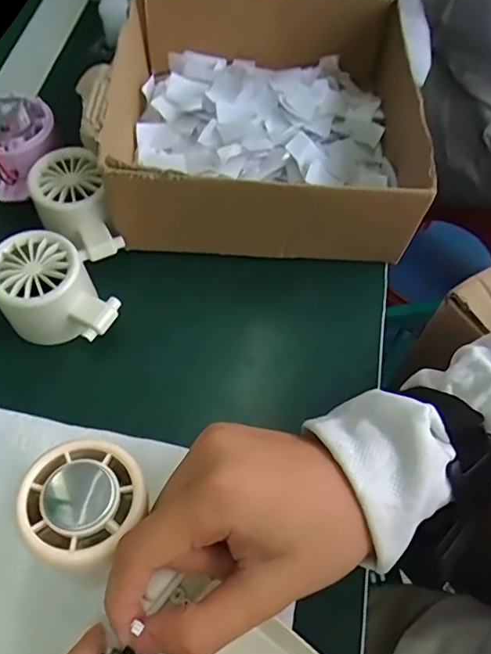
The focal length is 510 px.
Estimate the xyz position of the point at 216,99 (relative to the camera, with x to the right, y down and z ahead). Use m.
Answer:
(-0.021, -0.166, 0.387)

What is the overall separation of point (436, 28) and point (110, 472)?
676 mm

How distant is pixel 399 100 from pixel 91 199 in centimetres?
22.6

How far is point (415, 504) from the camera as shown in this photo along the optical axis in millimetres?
220

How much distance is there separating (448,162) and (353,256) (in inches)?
16.63

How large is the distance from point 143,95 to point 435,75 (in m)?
0.421

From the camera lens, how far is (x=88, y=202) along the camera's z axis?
13.07 inches

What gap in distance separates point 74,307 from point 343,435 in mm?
175

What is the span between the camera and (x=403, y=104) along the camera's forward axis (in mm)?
367

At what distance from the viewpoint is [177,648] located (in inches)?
7.44

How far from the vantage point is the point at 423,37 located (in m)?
0.451

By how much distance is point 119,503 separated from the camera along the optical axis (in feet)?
0.744

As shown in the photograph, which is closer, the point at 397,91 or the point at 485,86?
the point at 397,91

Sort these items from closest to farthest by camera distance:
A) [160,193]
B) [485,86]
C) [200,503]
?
[200,503], [160,193], [485,86]

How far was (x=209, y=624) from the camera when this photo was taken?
191 mm

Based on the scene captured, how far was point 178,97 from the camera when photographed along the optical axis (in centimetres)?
38.9

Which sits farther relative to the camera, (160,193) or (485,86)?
(485,86)

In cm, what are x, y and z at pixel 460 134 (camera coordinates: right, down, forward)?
(27.1, -24.1, 66.0)

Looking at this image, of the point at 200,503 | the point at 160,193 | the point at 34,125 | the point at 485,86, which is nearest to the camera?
the point at 200,503

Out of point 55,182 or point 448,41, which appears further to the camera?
point 448,41

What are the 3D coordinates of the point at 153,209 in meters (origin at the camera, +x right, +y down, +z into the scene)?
(-0.057, -0.072, 0.322)

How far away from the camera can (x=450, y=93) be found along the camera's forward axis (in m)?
0.641

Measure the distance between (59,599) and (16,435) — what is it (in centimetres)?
9.2
